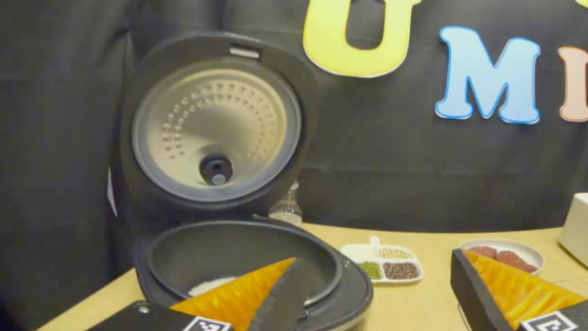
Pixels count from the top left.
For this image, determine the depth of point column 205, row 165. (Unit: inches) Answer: 15.6 inches
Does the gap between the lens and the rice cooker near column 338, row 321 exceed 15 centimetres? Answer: yes
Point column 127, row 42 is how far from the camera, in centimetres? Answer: 77.3 centimetres
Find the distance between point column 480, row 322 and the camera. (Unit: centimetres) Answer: 8.6 centimetres
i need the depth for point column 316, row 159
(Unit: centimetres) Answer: 82.9 centimetres
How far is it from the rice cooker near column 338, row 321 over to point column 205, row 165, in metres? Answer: 0.263 metres
